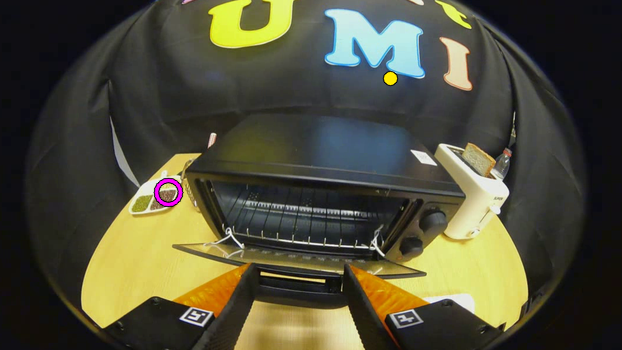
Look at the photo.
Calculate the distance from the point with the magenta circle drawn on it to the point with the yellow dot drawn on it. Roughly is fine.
780 mm

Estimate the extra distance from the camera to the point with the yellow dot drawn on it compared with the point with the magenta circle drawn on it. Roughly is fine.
110 mm

